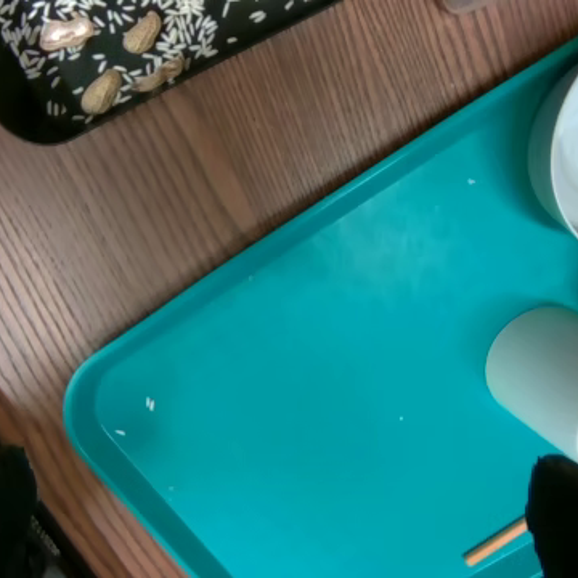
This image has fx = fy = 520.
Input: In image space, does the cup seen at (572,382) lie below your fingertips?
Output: no
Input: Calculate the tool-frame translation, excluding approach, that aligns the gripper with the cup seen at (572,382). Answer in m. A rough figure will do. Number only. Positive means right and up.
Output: [0.14, -0.08]
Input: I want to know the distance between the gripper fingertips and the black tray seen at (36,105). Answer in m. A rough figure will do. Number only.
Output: 0.25
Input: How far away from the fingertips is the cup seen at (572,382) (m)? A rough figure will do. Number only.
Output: 0.22
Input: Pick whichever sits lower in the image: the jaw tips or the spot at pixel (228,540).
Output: the spot at pixel (228,540)
